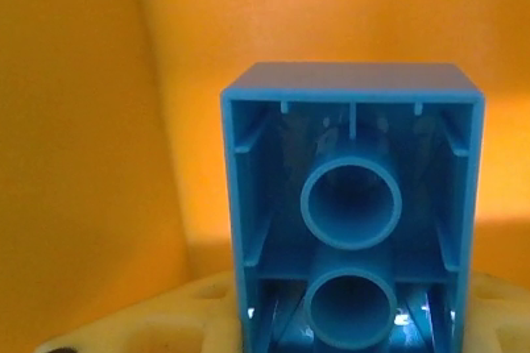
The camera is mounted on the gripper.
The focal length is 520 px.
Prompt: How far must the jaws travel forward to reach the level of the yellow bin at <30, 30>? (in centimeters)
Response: About 1.4 cm, forward only.

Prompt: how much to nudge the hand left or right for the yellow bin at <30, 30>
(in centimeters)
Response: Maybe 5.4 cm to the left.

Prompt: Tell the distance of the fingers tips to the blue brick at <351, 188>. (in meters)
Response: Looks like 0.024 m.

